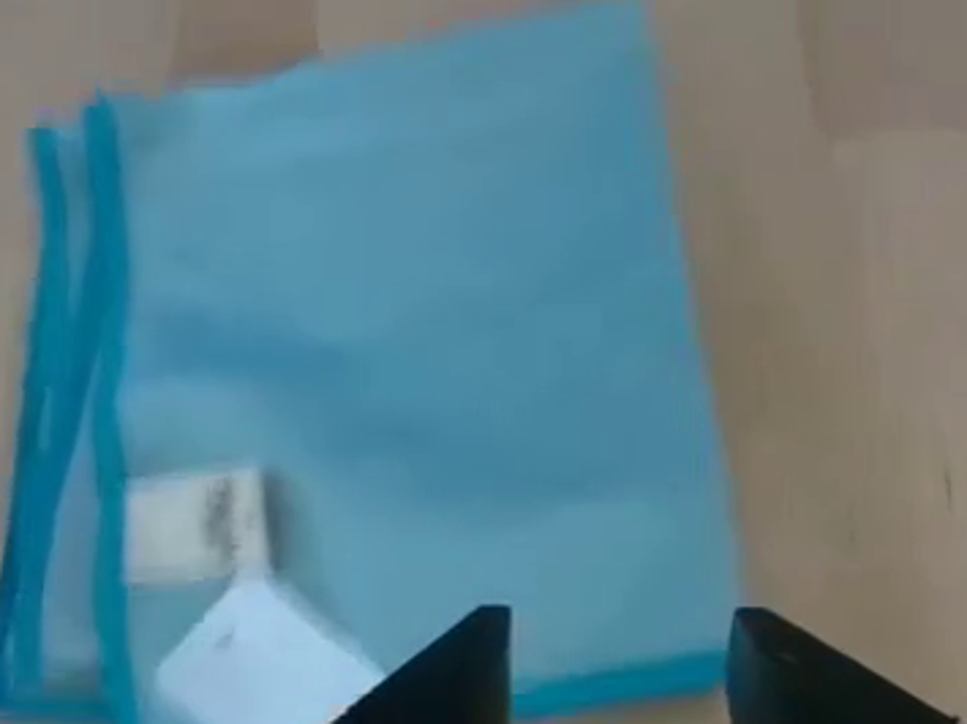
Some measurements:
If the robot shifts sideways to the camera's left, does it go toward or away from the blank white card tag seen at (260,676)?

toward

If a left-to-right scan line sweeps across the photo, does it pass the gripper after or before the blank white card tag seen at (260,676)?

after

